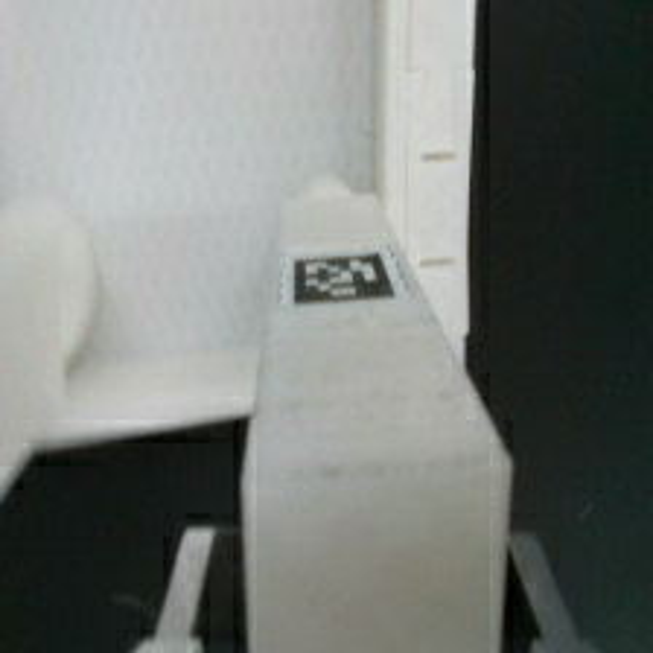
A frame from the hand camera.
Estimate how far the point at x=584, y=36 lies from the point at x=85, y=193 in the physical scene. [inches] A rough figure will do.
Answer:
8 in
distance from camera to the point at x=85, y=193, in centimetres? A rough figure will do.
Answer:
17 cm
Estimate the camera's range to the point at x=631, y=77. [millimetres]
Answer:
183 mm
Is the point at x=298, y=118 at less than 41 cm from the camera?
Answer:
Yes
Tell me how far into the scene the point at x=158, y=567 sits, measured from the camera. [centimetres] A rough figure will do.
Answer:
20 cm
